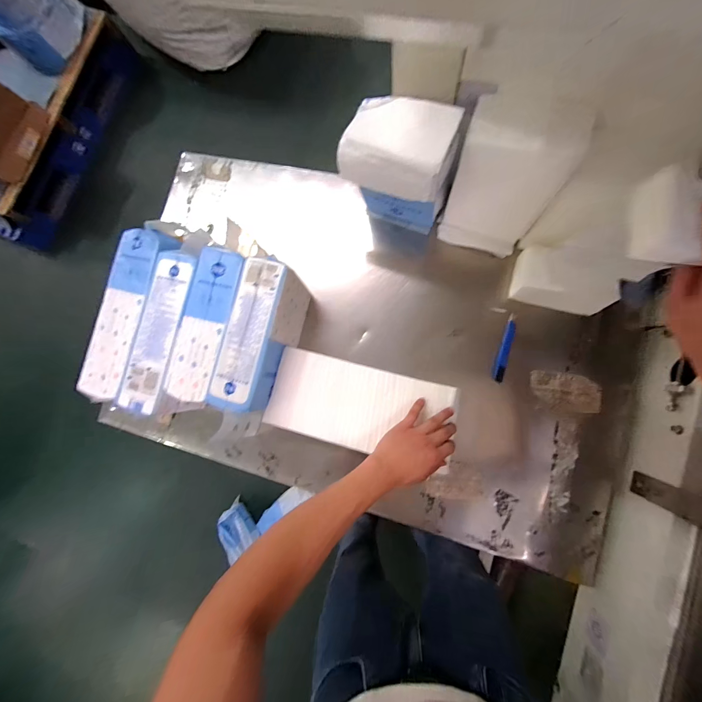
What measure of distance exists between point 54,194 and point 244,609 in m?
2.00

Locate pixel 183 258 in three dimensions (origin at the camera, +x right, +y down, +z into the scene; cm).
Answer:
(-31.5, -17.5, 56.7)

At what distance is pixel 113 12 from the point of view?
1.37 meters

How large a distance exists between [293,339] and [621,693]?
809 millimetres

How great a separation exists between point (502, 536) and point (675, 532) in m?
0.25

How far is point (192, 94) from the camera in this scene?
1.63m

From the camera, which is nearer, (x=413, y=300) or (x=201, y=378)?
(x=201, y=378)

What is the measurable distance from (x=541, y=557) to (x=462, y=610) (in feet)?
0.64

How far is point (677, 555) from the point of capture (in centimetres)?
45.9

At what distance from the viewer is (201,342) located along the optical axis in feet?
1.81

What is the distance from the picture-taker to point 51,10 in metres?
1.24

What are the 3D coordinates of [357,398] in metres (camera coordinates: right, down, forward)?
(0.013, 0.091, 0.574)

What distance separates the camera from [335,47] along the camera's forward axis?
1.37 metres

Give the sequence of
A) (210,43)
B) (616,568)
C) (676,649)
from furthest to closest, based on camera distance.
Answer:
(210,43) > (616,568) > (676,649)

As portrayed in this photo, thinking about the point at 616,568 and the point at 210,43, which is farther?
the point at 210,43

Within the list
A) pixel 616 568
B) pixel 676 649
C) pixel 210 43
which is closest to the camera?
pixel 676 649

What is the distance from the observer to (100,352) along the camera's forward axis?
566 mm

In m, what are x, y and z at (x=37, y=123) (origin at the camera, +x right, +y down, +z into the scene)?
(-1.356, -0.985, 1.303)

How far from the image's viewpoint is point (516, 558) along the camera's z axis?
562mm

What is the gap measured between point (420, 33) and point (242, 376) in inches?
22.66

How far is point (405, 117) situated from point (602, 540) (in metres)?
0.79

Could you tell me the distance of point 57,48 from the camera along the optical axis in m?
1.30

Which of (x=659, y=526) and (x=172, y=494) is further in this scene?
(x=172, y=494)
